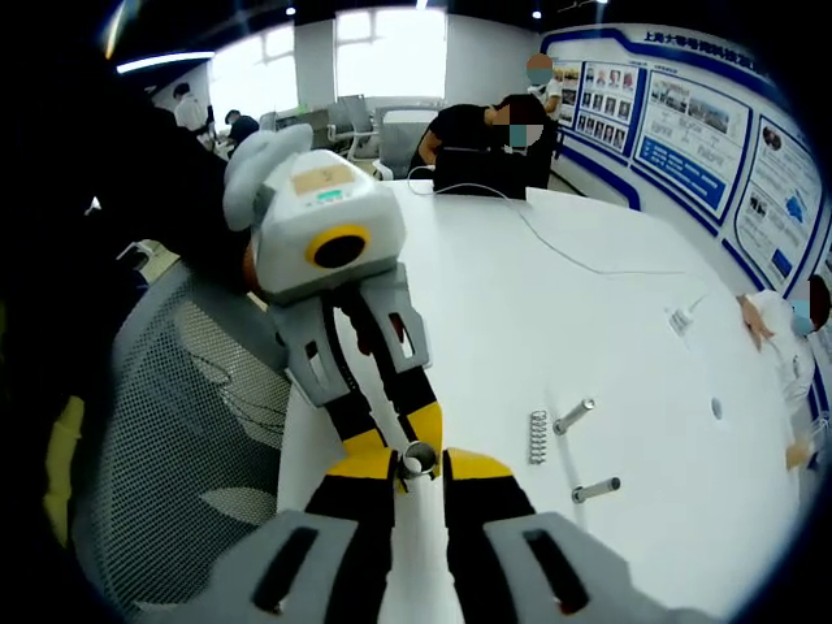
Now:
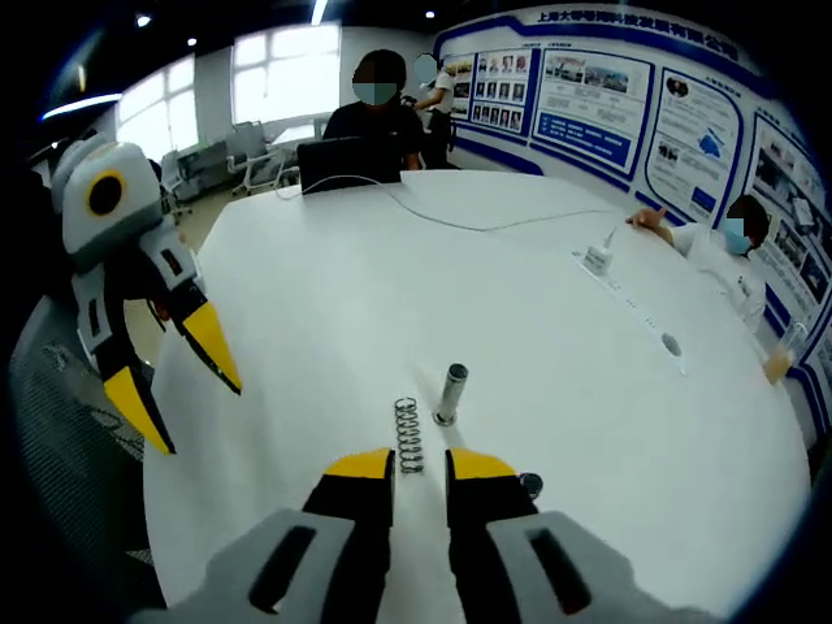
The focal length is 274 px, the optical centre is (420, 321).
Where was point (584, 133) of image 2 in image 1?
[683, 167]
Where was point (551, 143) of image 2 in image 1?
[651, 170]
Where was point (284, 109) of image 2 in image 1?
[387, 87]
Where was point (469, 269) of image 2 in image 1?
[587, 310]
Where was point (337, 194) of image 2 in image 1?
[467, 200]
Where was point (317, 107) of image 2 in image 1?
[422, 90]
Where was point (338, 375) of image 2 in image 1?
[490, 382]
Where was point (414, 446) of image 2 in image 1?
[541, 446]
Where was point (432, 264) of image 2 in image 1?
[559, 299]
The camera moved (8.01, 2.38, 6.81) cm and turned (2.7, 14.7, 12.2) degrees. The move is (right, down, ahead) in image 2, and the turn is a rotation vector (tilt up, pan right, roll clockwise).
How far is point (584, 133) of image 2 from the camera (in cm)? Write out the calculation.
In image 1: (683, 167)
Lens distortion: too large to triangulate
Estimated depth ≈ 159.7 cm
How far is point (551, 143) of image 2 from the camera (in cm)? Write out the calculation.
In image 1: (651, 170)
Lens distortion: too large to triangulate
Estimated depth ≈ 197.5 cm
